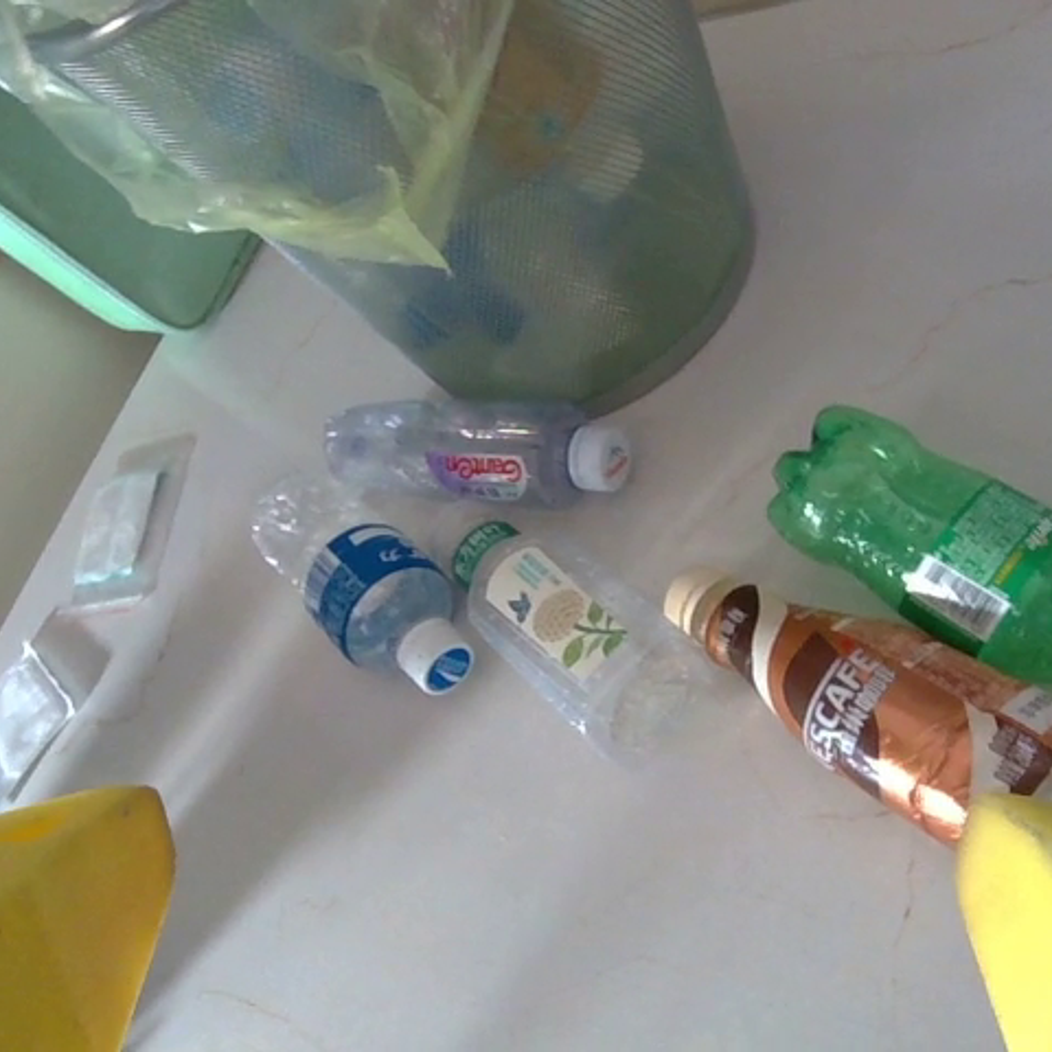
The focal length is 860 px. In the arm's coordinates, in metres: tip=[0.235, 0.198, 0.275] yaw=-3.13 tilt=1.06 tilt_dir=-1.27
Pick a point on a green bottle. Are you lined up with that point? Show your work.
Green bottle: pixel (1007, 579)
Going straight down, the gripper lands at: (898, 961)
Gap right in the picture: about 0.062 m
Gap up in the picture: about 0.109 m
Picture right, in the arm's axes = (cos(yaw), sin(yaw)) = (cos(-3.13), sin(-3.13)) = (-1.000, -0.012)
Picture up, in the arm's axes = (-sin(yaw), cos(yaw)) = (0.012, -1.000)
Move = gap right * picture right + gap up * picture up = 0.062 * (-1.000, -0.012) + 0.109 * (0.012, -1.000) = (-0.061, -0.110) m
Target = tip + move = (0.235, 0.198) + (-0.061, -0.110) = (0.174, 0.088) m
Distance to move = sqrt((-0.061)^2 + (-0.110)^2) = 0.126 m
Lined up (within 0.02 m)? 0.126 >= 0.02, so no
